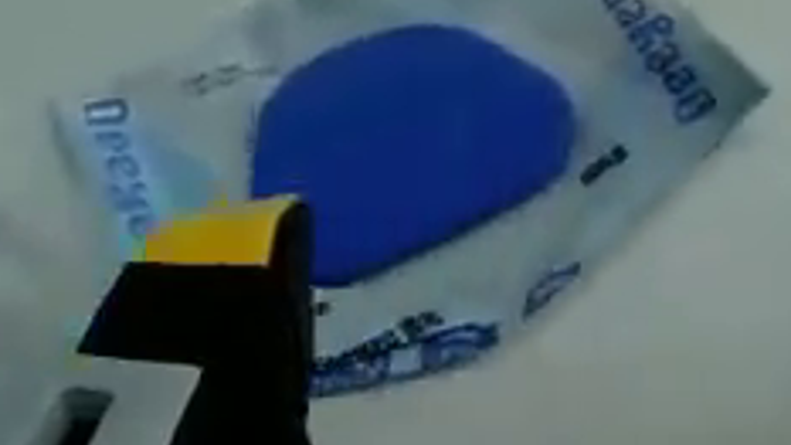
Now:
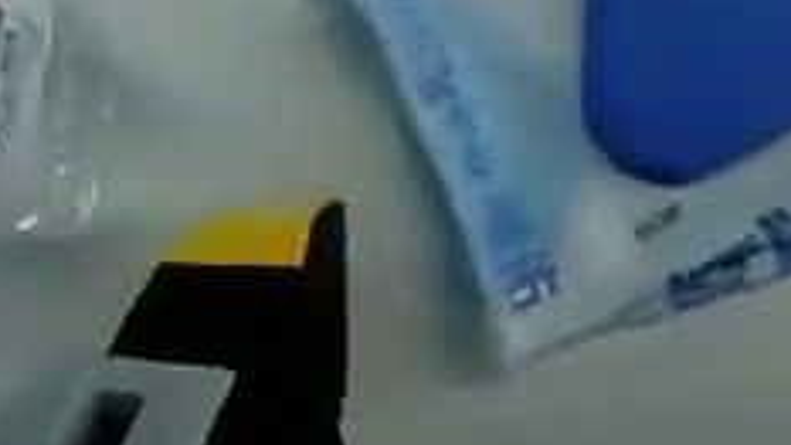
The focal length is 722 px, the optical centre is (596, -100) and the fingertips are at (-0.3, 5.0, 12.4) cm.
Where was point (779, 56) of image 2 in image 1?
[433, 175]
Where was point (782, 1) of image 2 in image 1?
[428, 129]
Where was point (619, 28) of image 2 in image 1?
[281, 161]
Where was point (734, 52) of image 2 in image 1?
[378, 175]
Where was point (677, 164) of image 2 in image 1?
[329, 269]
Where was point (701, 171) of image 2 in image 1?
[351, 276]
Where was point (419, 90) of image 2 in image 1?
[114, 210]
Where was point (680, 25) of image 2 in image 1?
[329, 154]
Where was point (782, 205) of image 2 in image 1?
[431, 309]
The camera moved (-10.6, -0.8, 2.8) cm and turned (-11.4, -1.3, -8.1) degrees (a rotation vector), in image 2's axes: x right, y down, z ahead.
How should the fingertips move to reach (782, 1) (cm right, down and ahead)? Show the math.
In image 1: (428, 129)
Lens distortion: small
With the camera's turn undone = (428, 129) rotated by (11.4, 1.3, 8.1) degrees = (432, -45)
Disparity in x = 432 - 782 = -350 px
Pixels from centre = 432 - 596 = -164 px
Depth = (focal length * move right - pixels from centre * move ahead) / disparity = (722 * (-10.6) - (-164) * 2.8) / (-350) = (-7653.2 - (-459.2)) / (-350) = -7194 / (-350) = 20.6 cm
Right of the camera = (x - centre x) * depth / focal length = (782 - 596) * 20.6 / 722 = 5.3 cm
Down from the camera = (y - centre y) * depth / focal length = (1 - (-100)) * 20.6 / 722 = 2.9 cm
Offset = (right, down, depth) - fingertips = (5.3, 2.9, 20.6) - (-0.3, 5.0, 12.4) = (5.6, -2.1, 8.2) cm
Between the fingers? no
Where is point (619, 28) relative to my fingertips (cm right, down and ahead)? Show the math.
In image 1: (281, 161)
Lens distortion: too large to triangulate
Depth by eye: about 18.1 cm
Right of the camera = (x - centre x) * depth / focal length = (619 - 596) * 18.1 / 722 = 0.6 cm
Down from the camera = (y - centre y) * depth / focal length = (28 - (-100)) * 18.1 / 722 = 3.2 cm
Offset = (right, down, depth) - fingertips = (0.6, 3.2, 18.1) - (-0.3, 5.0, 12.4) = (0.9, -1.8, 5.7) cm
Between the fingers? no
